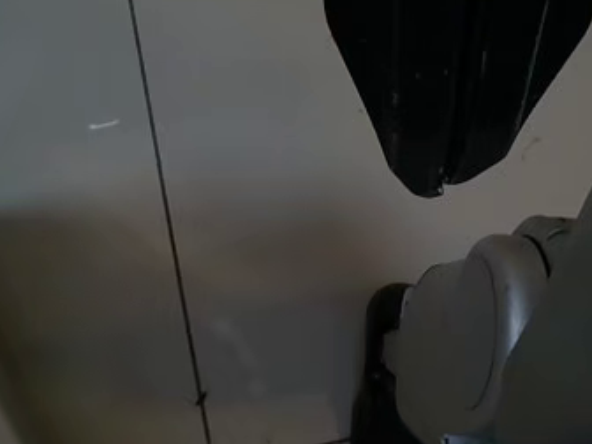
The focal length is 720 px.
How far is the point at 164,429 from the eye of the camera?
0.605m

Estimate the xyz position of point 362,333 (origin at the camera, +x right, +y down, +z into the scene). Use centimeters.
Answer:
(5.6, 9.4, 59.3)

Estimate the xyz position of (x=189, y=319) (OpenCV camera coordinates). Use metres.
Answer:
(-0.087, 0.082, 0.610)

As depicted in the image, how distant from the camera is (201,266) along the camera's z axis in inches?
24.16

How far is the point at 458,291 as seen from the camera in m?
0.291

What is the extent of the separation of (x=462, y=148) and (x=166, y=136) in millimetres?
562

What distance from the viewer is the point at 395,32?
0.074m

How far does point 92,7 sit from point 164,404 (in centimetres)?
34.4

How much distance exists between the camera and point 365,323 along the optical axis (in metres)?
0.581

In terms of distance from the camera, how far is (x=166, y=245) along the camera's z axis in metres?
0.617

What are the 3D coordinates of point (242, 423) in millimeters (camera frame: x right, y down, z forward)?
(-43, 168, 599)

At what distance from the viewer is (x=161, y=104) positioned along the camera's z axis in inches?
25.31

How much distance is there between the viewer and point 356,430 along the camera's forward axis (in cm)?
55.7

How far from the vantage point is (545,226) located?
0.879 ft
